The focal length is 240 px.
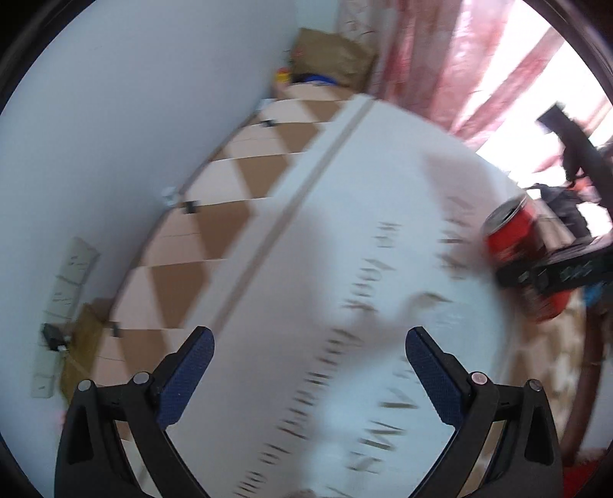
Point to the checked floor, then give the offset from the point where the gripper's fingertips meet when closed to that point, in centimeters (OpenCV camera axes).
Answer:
(214, 221), offset (-7.7, -6.6, 5.0)

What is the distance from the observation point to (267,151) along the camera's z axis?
0.695 feet

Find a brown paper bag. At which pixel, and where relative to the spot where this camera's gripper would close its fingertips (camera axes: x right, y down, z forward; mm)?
[329, 58], offset (77, -765, 484)

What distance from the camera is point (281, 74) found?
2.051 feet

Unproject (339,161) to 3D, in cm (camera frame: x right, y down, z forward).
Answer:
(3.1, -9.6, 21.4)

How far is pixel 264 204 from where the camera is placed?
7.48 inches

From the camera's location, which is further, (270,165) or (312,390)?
(270,165)

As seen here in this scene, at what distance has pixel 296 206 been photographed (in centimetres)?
19.2

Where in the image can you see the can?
[515, 234]

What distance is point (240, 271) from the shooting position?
16.8cm

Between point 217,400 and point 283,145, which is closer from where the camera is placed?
point 217,400

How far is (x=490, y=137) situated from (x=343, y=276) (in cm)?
85.6

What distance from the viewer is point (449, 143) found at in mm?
251

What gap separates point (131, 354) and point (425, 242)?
0.870 feet

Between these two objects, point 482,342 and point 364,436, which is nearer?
point 364,436

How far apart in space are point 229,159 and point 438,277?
0.726 feet

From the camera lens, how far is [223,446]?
121 millimetres

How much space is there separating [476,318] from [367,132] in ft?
0.744

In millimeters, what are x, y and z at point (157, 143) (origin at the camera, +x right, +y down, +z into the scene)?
(-340, -262, 403)

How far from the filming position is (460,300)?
174 mm
